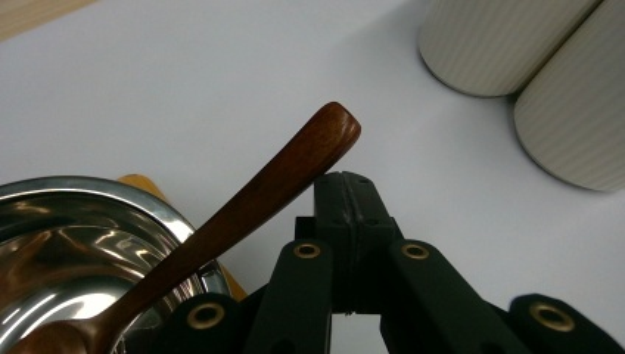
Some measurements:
Input: Can you tell me which is farther away, the spot at (43, 285) or the spot at (447, 121)?
Output: spot at (447, 121)
Input: Can you tell me which is farther away, the spot at (475, 183) or the spot at (117, 295)?
Output: spot at (475, 183)
Input: Can you tell me which is farther away, the spot at (381, 37) or the spot at (68, 289)?
Output: spot at (381, 37)
Input: Let me know whether the spot at (501, 192) is farther from the camera than 10 centimeters. (yes/no)
Output: yes
Input: Please determine how far apart the spot at (475, 183) and the spot at (447, 121) are. [centimeters] Number only.
Output: 4.6
